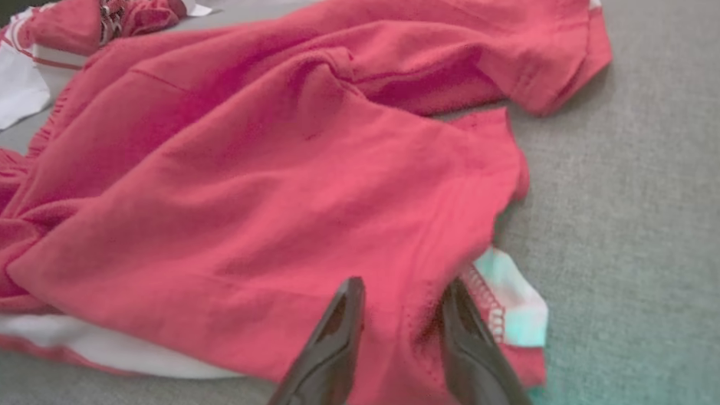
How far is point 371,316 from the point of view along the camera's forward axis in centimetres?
9.9

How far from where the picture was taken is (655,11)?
0.213 meters

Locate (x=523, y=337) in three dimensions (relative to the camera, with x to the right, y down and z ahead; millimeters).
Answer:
(43, 35, 92)

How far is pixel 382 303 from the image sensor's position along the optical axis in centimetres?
10.2

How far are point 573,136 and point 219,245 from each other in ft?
0.445

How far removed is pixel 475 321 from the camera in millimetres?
79

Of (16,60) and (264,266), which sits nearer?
(264,266)

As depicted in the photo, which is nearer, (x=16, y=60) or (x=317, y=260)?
(x=317, y=260)

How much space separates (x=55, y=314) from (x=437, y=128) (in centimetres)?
14.9

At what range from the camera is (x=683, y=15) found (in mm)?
204

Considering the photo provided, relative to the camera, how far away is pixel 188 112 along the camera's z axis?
0.162 meters

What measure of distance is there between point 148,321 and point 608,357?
130mm

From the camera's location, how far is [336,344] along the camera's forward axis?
76 mm

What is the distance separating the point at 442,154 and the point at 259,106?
0.218ft

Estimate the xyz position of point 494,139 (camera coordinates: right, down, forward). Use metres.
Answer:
(0.050, -0.023, 0.141)

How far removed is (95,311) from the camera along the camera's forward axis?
0.119m

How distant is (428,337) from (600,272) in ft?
0.197

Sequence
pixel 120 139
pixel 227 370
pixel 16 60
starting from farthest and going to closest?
pixel 16 60, pixel 120 139, pixel 227 370

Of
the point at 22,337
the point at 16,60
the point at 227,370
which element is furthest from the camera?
the point at 16,60

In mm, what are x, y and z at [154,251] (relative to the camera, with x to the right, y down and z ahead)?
(-64, 16, 123)

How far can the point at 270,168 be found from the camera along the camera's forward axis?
0.139 meters

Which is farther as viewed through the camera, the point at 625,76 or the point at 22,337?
the point at 625,76
